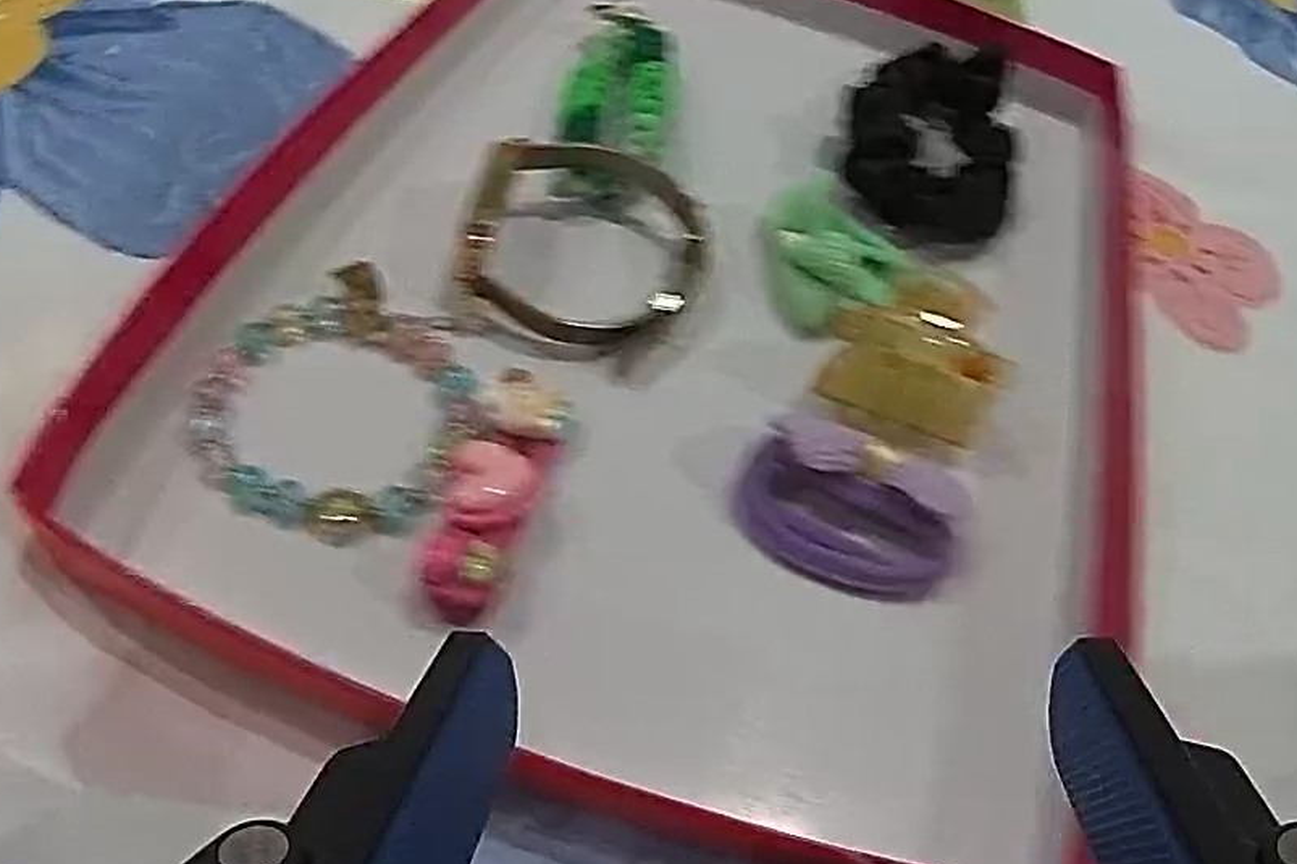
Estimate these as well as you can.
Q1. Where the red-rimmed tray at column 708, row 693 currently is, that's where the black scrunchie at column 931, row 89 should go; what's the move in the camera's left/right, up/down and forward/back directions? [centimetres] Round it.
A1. left 6cm, then down 15cm, then back 11cm

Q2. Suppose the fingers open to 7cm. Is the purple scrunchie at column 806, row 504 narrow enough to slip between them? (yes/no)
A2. yes

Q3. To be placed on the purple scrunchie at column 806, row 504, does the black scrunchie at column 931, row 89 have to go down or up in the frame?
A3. down

